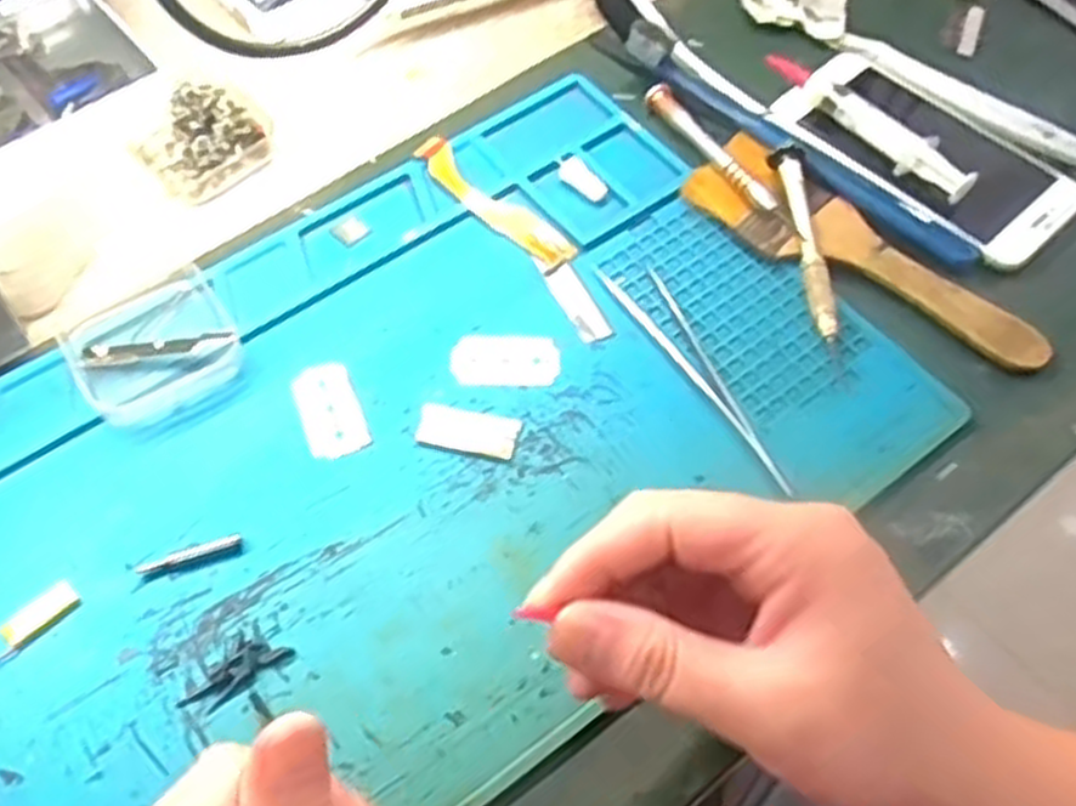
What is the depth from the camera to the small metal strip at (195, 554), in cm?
35.6
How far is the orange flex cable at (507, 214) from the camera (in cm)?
43.8
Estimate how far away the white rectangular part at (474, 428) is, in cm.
38.1
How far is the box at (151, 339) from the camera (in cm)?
39.7
